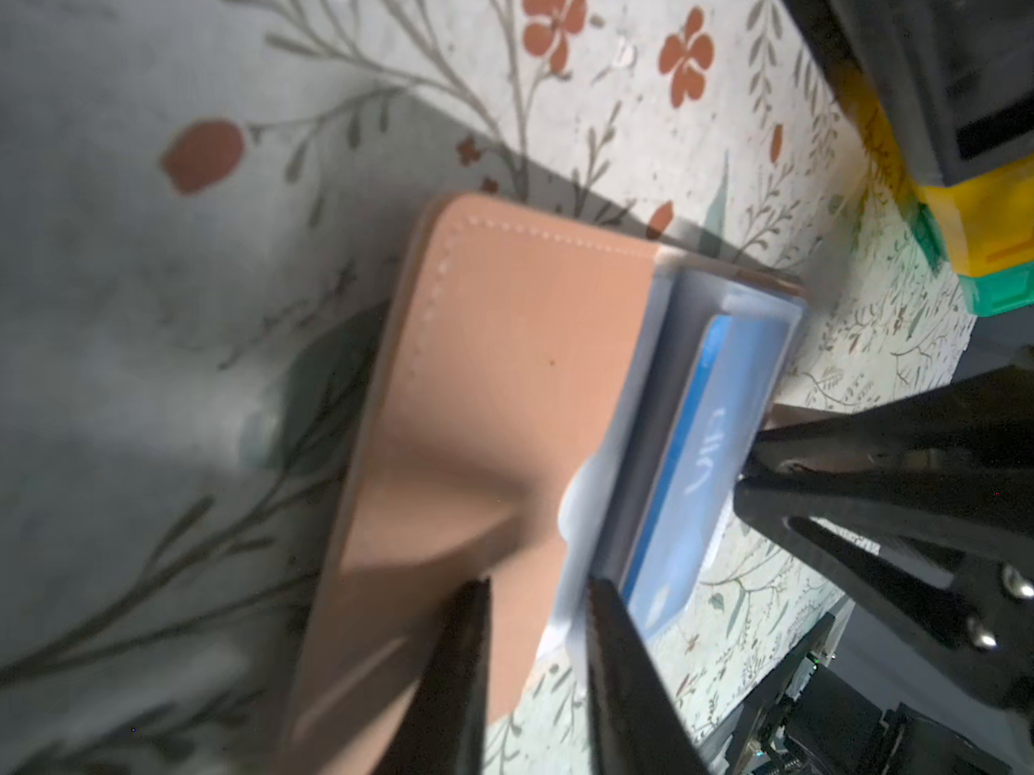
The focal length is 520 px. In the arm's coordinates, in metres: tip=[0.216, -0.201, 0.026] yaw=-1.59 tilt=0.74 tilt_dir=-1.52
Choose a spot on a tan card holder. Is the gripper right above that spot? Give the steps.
Tan card holder: at (499, 373)
Going straight down, the gripper lands at: (505, 588)
Gap right in the picture ~ -0.002 m
Gap up in the picture ~ 0.045 m
Picture right, in the arm's axes = (cos(yaw), sin(yaw)) = (cos(-1.59), sin(-1.59)) = (-0.019, -1.000)
Picture up, in the arm's axes = (-sin(yaw), cos(yaw)) = (1.000, -0.019)
Move = gap right * picture right + gap up * picture up = -0.002 * (-0.019, -1.000) + 0.045 * (1.000, -0.019) = (0.045, 0.001) m
Target = tip + move = (0.216, -0.201) + (0.045, 0.001) = (0.261, -0.200) m
Distance to move = sqrt(0.045**2 + 0.001**2) = 0.045 m
Lined up (within 0.02 m)? 0.045 >= 0.02, so no
